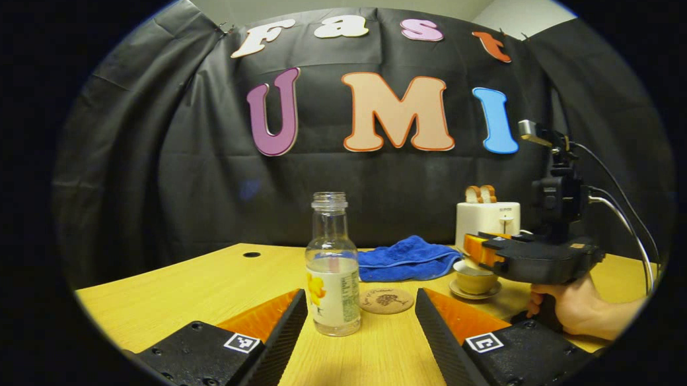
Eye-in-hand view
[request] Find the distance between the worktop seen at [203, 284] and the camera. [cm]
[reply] 35.0
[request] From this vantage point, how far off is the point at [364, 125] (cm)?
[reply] 62.7
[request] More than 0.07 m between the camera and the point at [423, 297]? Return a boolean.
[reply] True
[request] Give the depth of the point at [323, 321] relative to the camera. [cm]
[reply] 21.1
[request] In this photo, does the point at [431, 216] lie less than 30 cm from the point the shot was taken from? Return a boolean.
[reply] False
